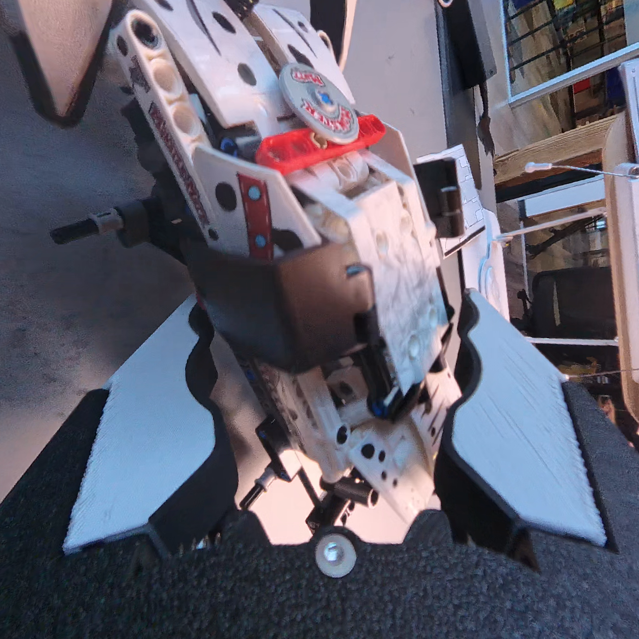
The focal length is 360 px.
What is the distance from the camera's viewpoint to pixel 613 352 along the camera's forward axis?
1768 millimetres

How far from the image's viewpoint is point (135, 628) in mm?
46

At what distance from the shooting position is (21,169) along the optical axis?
130 millimetres

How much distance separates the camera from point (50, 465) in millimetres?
71

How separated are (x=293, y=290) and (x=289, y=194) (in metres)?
0.020

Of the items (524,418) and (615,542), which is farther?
(524,418)

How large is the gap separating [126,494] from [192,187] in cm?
6.7

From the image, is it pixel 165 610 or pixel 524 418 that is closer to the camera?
pixel 165 610

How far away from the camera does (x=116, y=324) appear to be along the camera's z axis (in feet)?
0.482

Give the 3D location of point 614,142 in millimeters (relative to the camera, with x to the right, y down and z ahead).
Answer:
(293, -175, 343)

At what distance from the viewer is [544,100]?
431.4 centimetres

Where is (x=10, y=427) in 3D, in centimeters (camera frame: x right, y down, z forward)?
(-9.9, 3.5, 12.2)

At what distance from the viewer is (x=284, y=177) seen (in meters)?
0.083

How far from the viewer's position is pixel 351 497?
12.2 centimetres

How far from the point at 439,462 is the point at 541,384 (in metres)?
0.034

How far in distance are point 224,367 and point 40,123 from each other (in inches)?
4.56

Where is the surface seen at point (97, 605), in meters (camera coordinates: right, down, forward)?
(-0.030, 0.039, 0.051)

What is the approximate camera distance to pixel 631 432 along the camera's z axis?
163.3cm

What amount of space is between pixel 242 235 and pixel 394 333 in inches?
1.81
